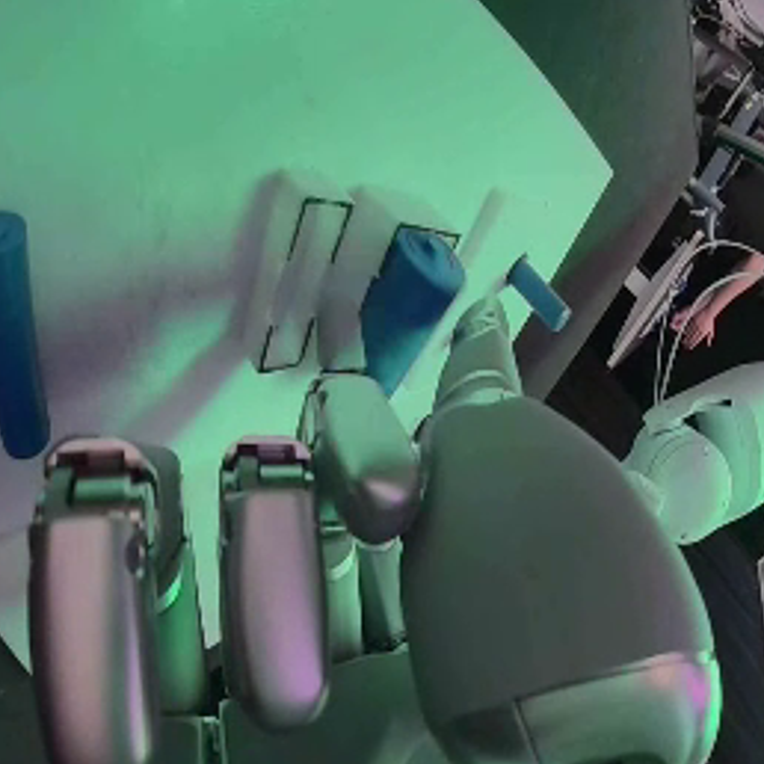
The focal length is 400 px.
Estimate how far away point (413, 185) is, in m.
0.15
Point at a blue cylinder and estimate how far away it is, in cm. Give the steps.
Location: (407, 300)
Endpoints: (372, 287), (433, 324)
Size in the image = √((433 − 372)² + (324 − 287)²) = 71 px
Physical size ≈ 2.4 cm
Distance = focal length × physical size / size in the image = 400 × 2.4 / 71 = 13.5 cm
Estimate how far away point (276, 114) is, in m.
0.09
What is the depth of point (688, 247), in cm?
123.0
